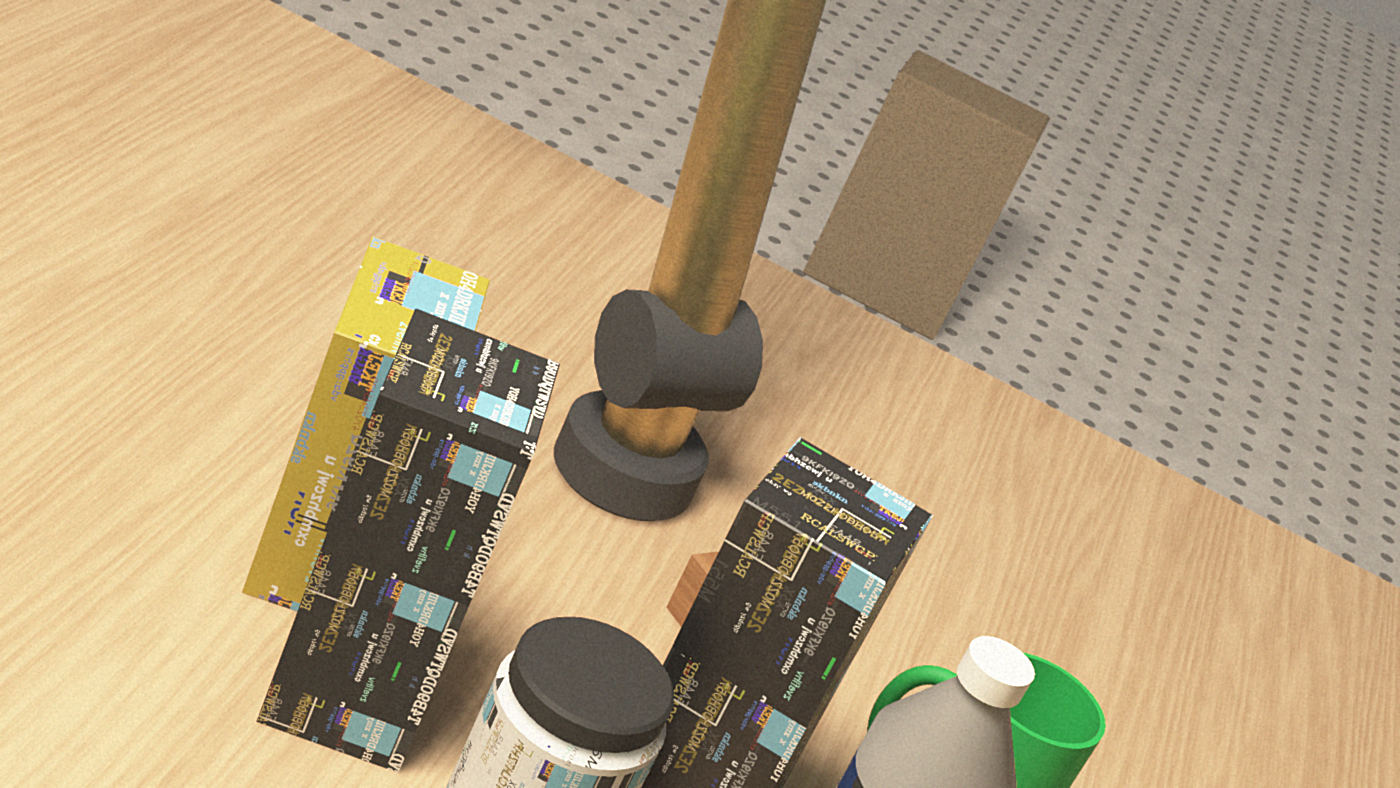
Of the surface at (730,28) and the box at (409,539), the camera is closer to the box at (409,539).
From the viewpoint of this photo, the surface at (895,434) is 56.8 in away.
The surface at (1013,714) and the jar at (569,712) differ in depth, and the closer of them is the jar at (569,712).
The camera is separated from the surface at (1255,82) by 177.5 in.
